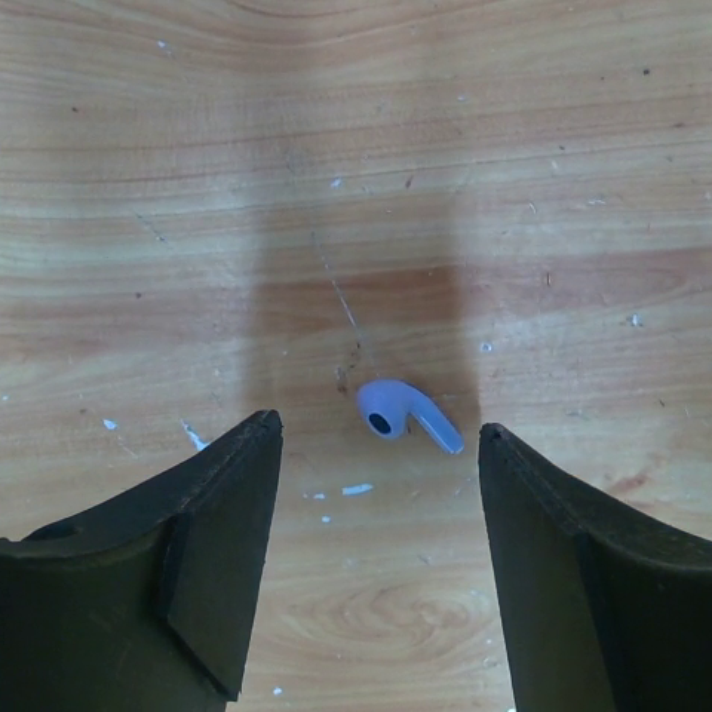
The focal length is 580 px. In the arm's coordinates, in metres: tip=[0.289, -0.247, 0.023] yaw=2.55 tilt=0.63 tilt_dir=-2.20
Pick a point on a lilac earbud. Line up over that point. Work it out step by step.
Lilac earbud: pixel (387, 401)
Going straight down, the gripper lands at: (375, 425)
Gap right in the image ≈ 0.003 m
Gap up in the image ≈ 0.007 m
Image right, in the arm's axes = (cos(yaw), sin(yaw)) = (cos(2.55), sin(2.55)) = (-0.830, 0.558)
Image up, in the arm's axes = (-sin(yaw), cos(yaw)) = (-0.558, -0.830)
Move = gap right × image right + gap up × image up = 0.003 × (-0.830, 0.558) + 0.007 × (-0.558, -0.830) = (-0.006, -0.004) m
Goal = tip + move = (0.289, -0.247) + (-0.006, -0.004) = (0.283, -0.251) m
Distance to move = √((-0.006)² + (-0.004)²) = 0.007 m
Already lined up (within 0.02 m)? 0.007 < 0.02, so yes
